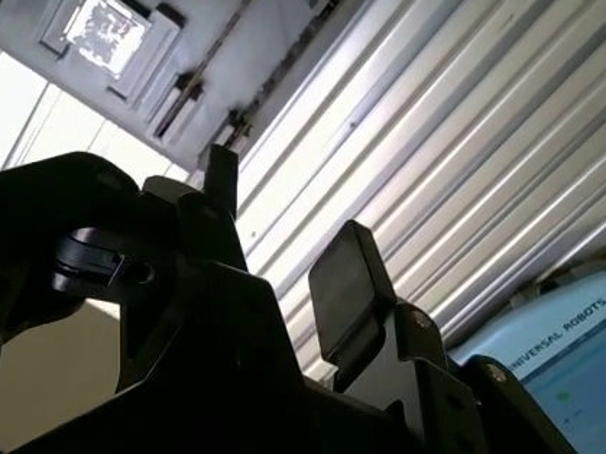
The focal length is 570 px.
Looking through the camera, the surface at (x=324, y=161) is about 14 inches away.
Judging by eye, the surface at (x=13, y=229) is 3 inches from the camera.
The range from the camera to the surface at (x=294, y=260) is 16 inches.
From the camera, the surface at (x=175, y=5) is more distant than the surface at (x=152, y=346) by 8 inches.
